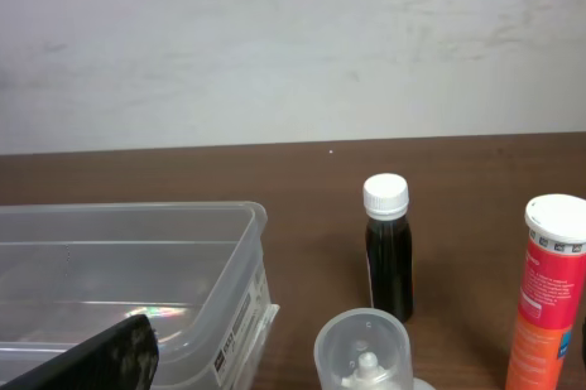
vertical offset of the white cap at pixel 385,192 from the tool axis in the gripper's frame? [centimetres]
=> Down: 4.3 cm.
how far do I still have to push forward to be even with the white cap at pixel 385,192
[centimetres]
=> 17.0 cm.
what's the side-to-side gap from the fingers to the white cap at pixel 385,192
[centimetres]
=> Right: 2.1 cm.
